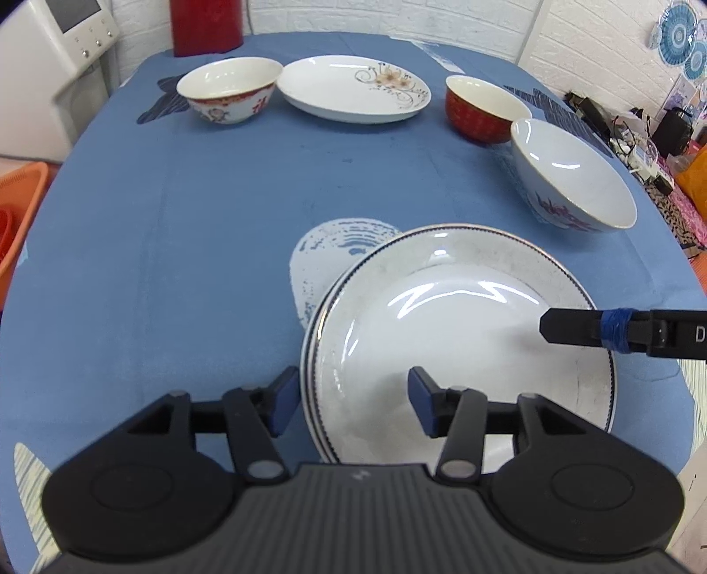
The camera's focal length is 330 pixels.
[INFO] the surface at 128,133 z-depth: 10.9 in
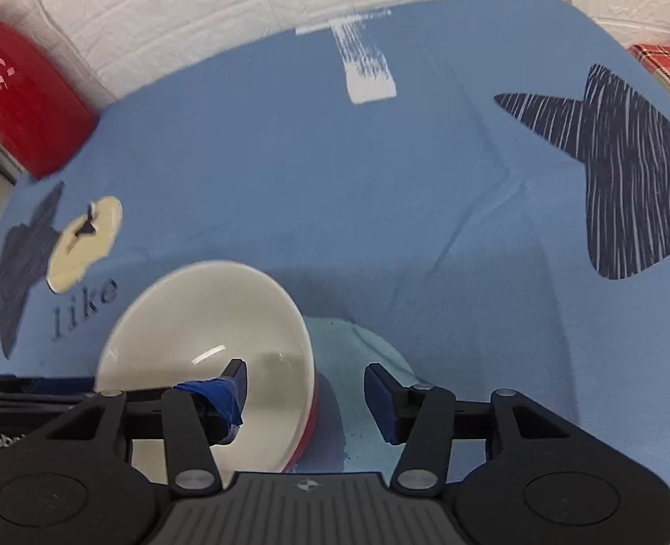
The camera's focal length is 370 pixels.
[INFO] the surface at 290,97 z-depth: 12.2 in
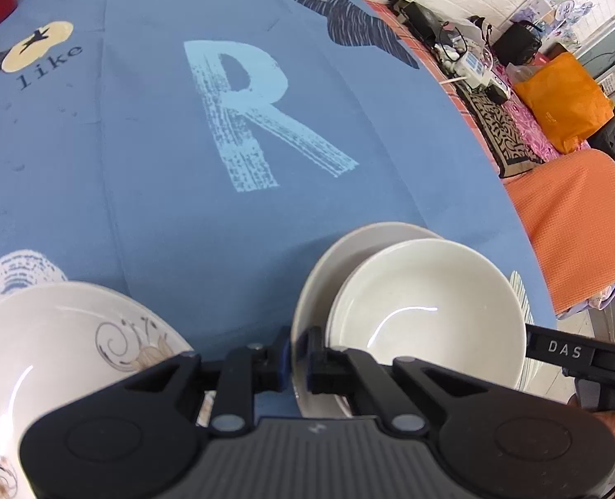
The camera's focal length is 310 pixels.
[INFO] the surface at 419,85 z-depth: 14.6 in
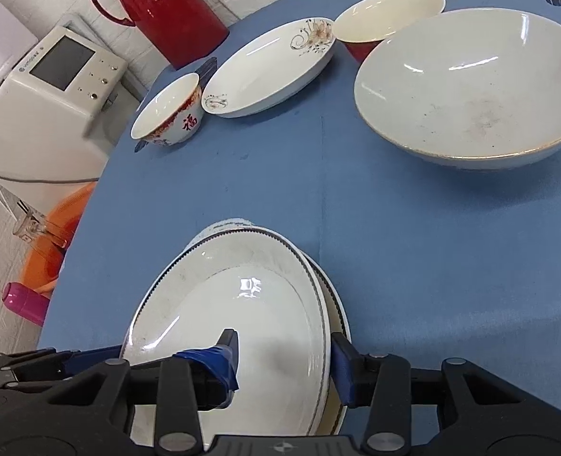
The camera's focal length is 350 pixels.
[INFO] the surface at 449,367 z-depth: 3.2 in
